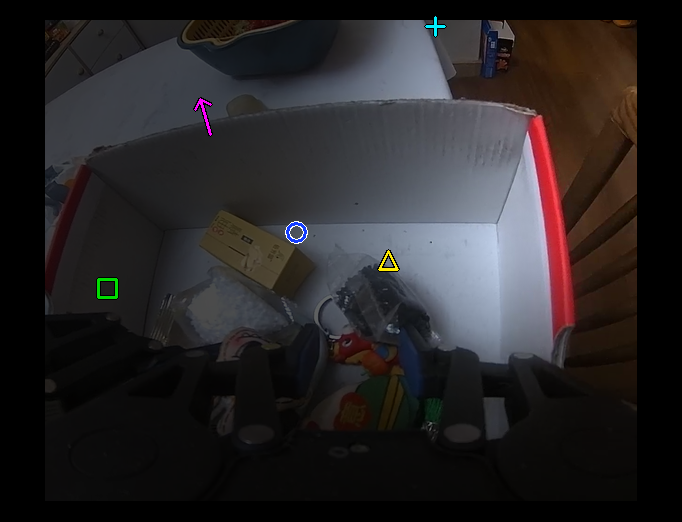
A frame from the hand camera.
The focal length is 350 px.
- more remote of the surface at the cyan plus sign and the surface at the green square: surface at the cyan plus sign
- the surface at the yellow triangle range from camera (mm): 232
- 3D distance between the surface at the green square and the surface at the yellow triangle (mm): 208
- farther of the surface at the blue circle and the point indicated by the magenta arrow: point indicated by the magenta arrow
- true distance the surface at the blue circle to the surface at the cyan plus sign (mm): 1205
